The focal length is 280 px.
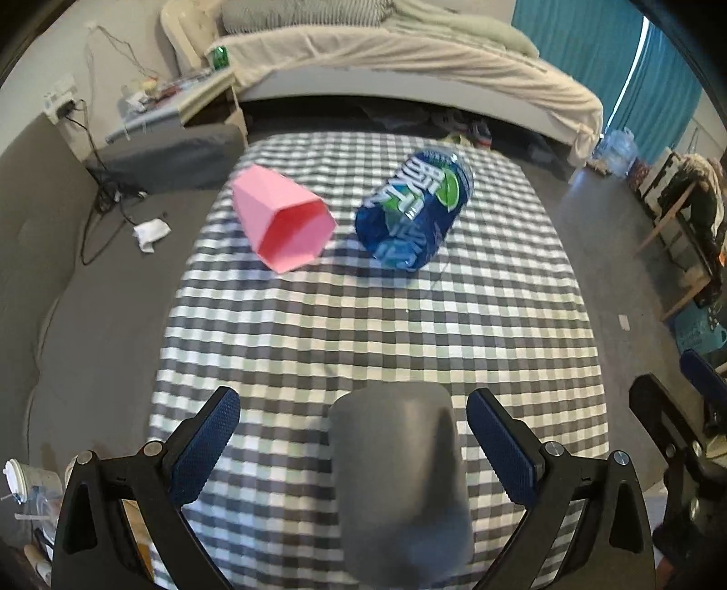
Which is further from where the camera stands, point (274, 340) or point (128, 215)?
point (128, 215)

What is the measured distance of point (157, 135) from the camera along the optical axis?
0.503m

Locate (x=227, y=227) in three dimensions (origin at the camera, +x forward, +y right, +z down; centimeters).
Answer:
(25.0, -12.5, -8.3)

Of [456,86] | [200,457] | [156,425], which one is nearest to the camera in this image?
[200,457]

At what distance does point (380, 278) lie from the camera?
0.227 meters

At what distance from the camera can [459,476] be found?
0.347ft

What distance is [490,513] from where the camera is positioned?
0.142 meters

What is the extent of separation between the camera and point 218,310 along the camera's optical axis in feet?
0.688

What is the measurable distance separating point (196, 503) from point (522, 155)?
187.0 cm

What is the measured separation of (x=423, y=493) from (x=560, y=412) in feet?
0.531

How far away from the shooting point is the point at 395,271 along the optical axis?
230 mm

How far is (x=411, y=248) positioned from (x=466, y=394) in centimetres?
11.6

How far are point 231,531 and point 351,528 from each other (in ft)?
0.351

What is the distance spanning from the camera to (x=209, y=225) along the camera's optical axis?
0.831 ft

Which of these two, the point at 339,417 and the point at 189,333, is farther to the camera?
the point at 189,333

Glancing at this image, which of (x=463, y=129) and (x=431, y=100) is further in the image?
(x=463, y=129)

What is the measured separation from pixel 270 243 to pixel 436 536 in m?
0.215

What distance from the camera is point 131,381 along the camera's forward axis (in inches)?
14.73

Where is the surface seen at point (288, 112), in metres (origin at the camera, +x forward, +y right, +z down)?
(1.344, -0.388, -1.195)

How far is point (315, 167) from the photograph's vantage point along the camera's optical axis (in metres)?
0.295

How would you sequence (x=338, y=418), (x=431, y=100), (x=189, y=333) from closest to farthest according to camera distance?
(x=338, y=418) < (x=189, y=333) < (x=431, y=100)

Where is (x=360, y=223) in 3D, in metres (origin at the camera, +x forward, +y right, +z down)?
(0.213, 0.005, -0.068)

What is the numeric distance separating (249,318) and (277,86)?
1.278m
